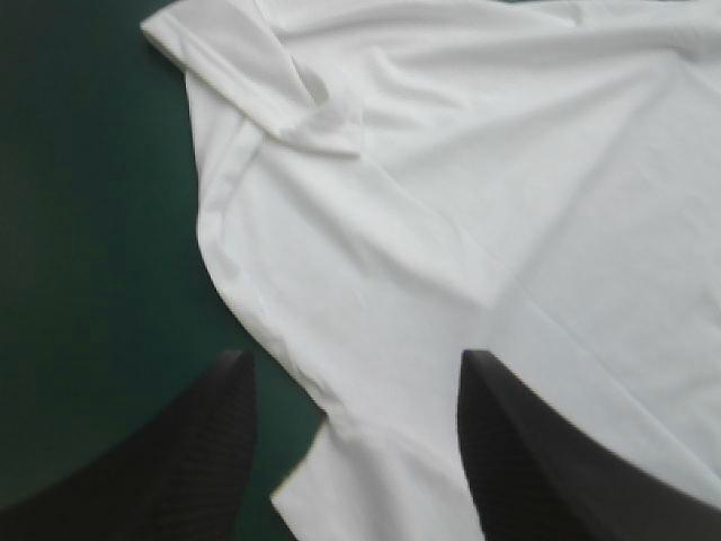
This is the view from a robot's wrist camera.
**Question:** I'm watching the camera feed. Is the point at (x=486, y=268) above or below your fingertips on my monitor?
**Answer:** above

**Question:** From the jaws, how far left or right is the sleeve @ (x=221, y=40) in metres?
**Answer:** left by 0.098 meters

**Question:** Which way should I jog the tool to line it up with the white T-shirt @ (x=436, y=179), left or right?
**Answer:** right

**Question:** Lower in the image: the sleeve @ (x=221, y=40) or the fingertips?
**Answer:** the fingertips

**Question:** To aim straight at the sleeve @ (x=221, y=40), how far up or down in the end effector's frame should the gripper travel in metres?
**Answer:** up by 0.065 meters

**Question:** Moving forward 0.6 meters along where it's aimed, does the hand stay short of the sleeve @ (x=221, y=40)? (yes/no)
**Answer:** no

